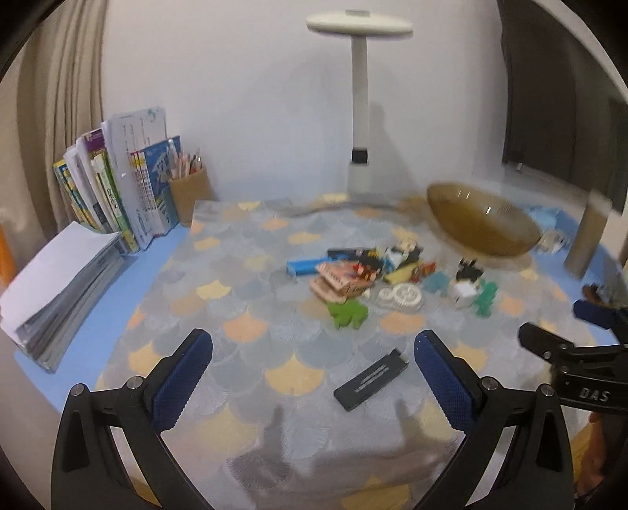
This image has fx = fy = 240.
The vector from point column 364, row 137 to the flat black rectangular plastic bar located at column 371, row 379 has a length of 0.409 meters.
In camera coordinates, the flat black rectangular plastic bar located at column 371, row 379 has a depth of 0.204 meters.
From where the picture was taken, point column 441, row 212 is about 0.362 meters away.
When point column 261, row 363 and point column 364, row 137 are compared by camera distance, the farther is point column 364, row 137.
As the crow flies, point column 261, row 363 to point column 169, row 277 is 0.237 meters.
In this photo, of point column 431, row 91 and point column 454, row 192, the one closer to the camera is point column 431, row 91.
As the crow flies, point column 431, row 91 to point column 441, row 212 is 0.301 meters.
